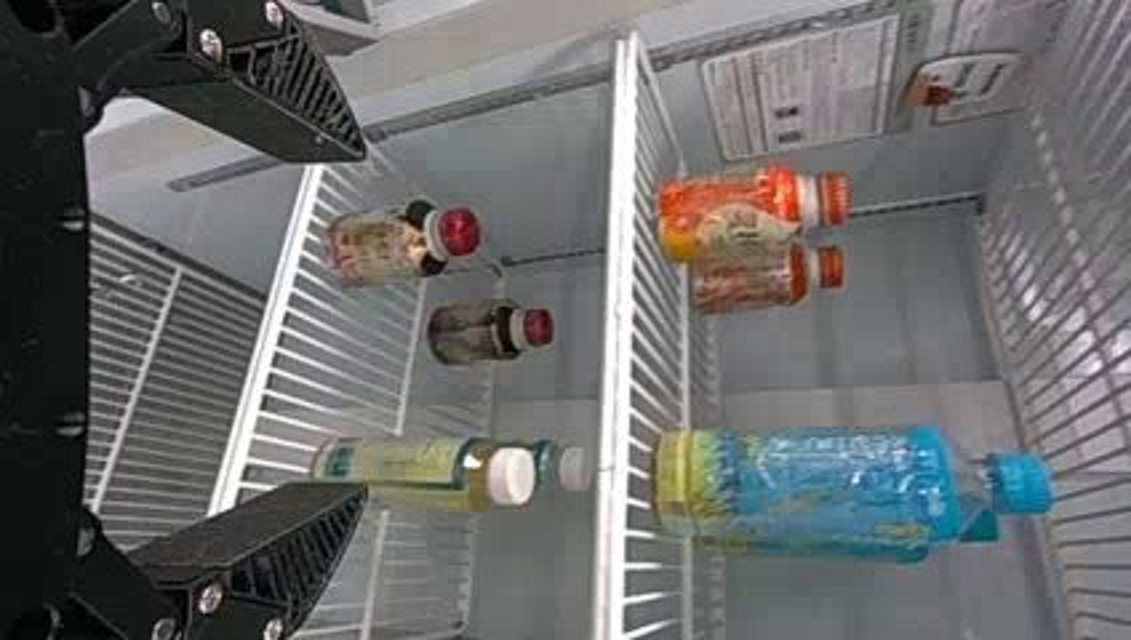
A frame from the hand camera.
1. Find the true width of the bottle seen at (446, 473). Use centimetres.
About 5.0 centimetres across.
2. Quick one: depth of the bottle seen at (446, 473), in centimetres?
The depth is 41.7 centimetres.
